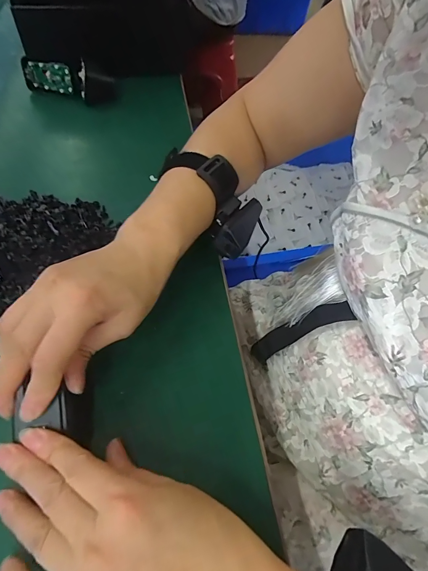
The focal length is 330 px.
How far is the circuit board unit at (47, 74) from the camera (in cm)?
45.0
